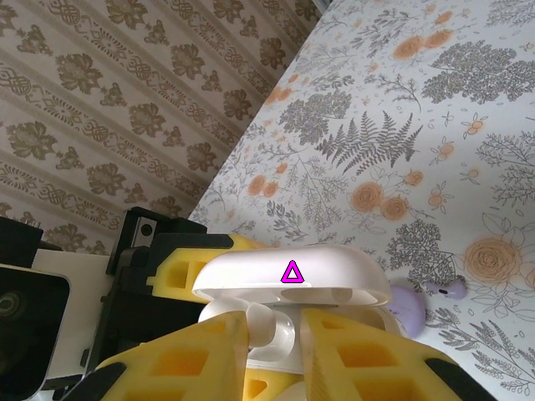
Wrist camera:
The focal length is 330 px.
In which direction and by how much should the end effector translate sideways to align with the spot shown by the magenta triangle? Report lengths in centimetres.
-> 0.5 cm right
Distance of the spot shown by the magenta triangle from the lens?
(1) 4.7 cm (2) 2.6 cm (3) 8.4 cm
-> 3
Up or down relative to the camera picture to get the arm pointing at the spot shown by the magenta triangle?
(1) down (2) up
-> 2
